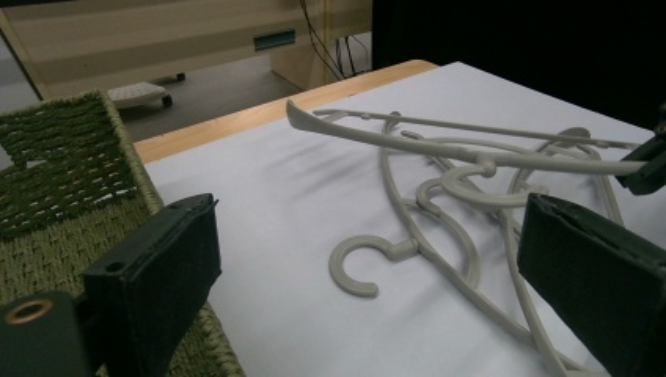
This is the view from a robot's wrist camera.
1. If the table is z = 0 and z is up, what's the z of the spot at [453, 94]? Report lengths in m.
0.000 metres.
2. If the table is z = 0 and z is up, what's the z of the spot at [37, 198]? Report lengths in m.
0.036 metres.
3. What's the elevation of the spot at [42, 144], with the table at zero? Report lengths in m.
0.083 metres.
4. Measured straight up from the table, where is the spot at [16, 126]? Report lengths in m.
0.104 metres.
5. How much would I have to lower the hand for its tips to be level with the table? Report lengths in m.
0.170 metres.
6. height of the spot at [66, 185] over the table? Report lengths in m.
0.039 metres.
